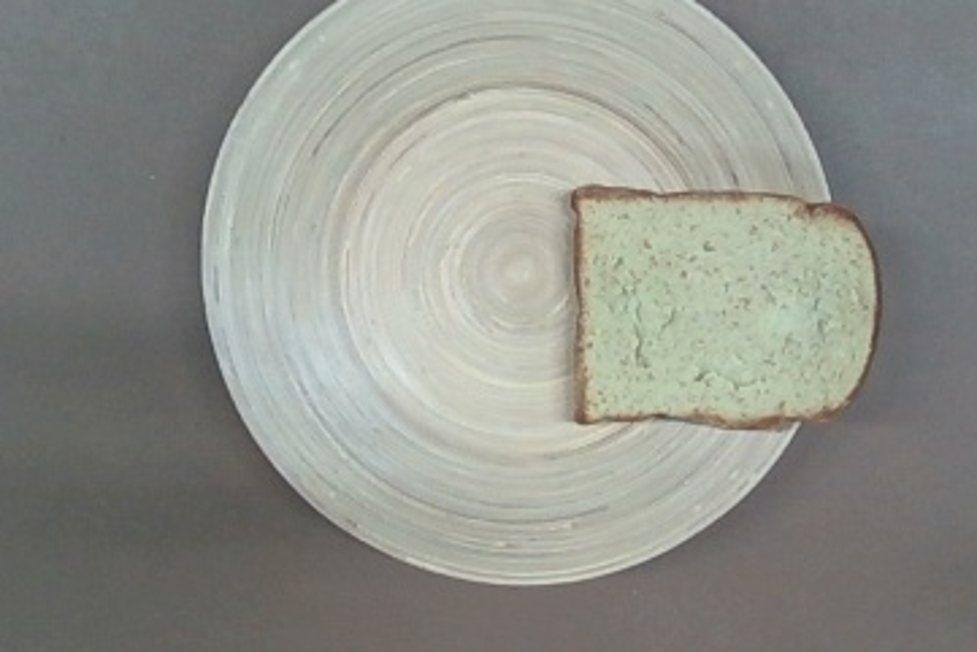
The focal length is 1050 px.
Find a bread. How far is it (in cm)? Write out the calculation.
Pixel: (723, 304)
Endpoints: (578, 305), (878, 311)
Size in pixels = √((878 - 578)² + (311 - 305)²) = 300 px
Real size ≈ 14.1 cm
Distance from the camera = focal length · real size / size in pixels = 1050 · 14.1 / 300 = 49.4 cm
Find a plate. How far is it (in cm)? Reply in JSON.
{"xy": [407, 155], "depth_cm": 51.2}
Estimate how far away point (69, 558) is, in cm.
56.3
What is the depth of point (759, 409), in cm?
49.6
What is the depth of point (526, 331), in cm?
53.4
